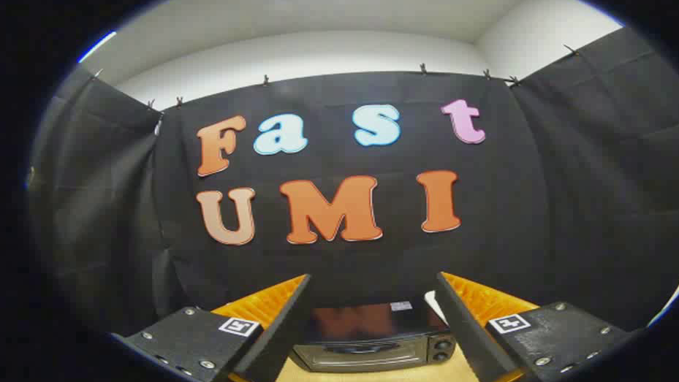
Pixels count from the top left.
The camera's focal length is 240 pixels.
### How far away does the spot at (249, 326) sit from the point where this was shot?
8.0 centimeters

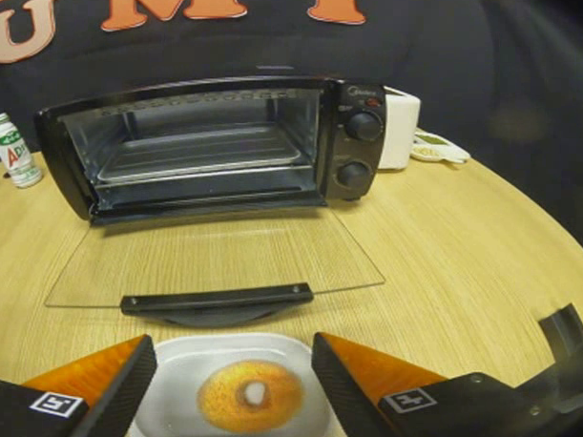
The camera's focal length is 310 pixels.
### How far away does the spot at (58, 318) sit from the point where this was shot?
22.2 centimeters

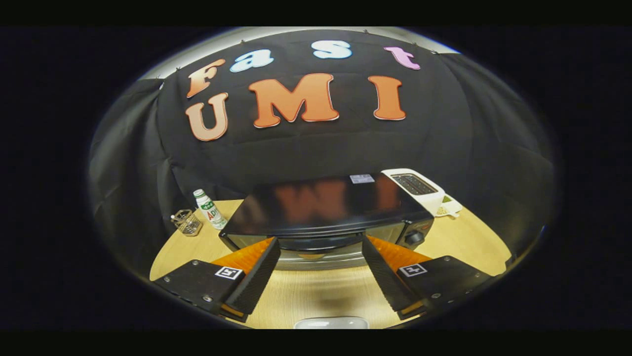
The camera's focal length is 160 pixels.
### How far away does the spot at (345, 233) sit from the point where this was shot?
22.8 centimeters

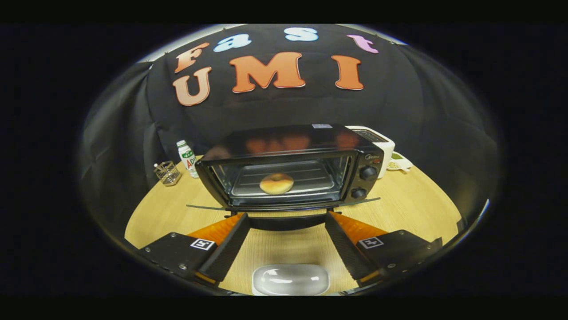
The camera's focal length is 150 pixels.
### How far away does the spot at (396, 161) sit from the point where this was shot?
55.9 centimeters

